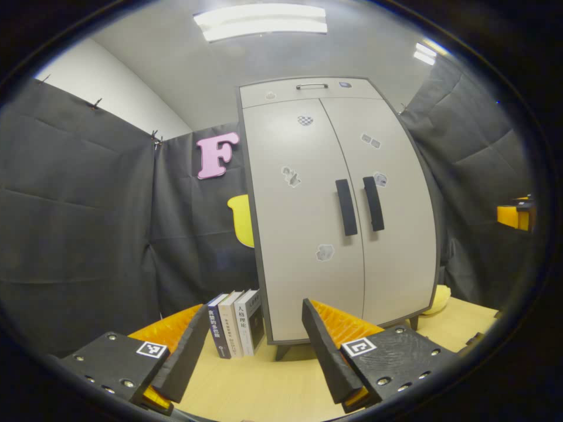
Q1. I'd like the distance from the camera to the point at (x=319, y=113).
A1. 49.0 centimetres

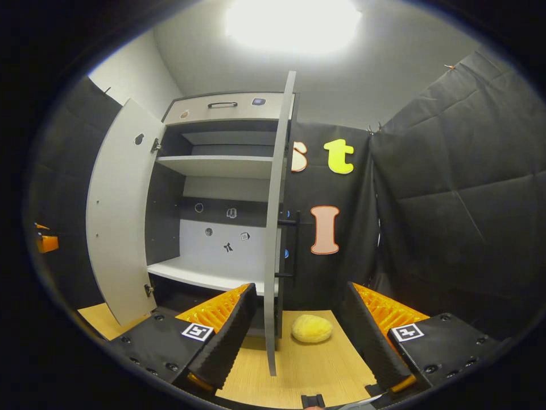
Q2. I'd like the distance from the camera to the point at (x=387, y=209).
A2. 65.2 centimetres

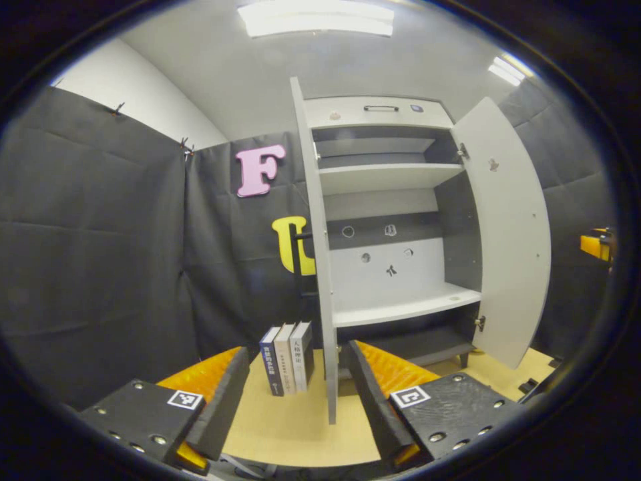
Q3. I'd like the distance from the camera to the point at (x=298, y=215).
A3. 102.1 centimetres

